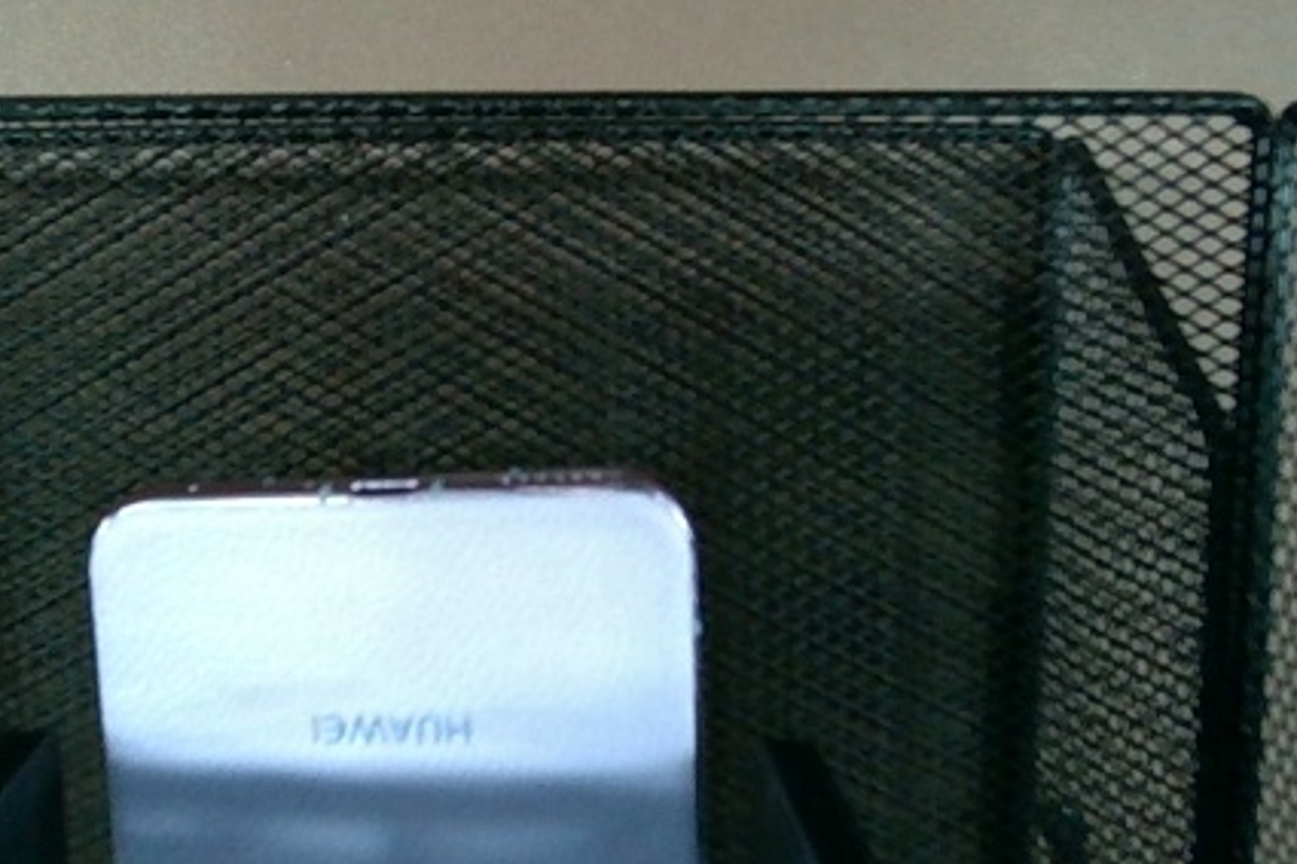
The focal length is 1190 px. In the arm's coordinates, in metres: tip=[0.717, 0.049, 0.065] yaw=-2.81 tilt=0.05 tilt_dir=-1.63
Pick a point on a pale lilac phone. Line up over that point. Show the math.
Pale lilac phone: at (395, 810)
Spot straight below the gripper: (418, 767)
Offset right in the picture ≈ -0.002 m
Offset up in the picture ≈ 0.005 m (measured parallel to the ground, though from here the point appears below the landing spot)
Picture right, in the arm's axes = (cos(yaw), sin(yaw)) = (cos(-2.81), sin(-2.81)) = (-0.946, -0.326)
Picture up, in the arm's axes = (-sin(yaw), cos(yaw)) = (0.326, -0.946)
Move = offset right × picture right + offset up × picture up = -0.002 × (-0.946, -0.326) + 0.005 × (0.326, -0.946) = (0.004, -0.004) m
Goal = tip + move = (0.717, 0.049) + (0.004, -0.004) = (0.721, 0.045) m
Length of the move = √(0.004² + (-0.004)²) = 0.006 m
Lined up before moving (within 0.02 m)? 0.006 < 0.02, so yes
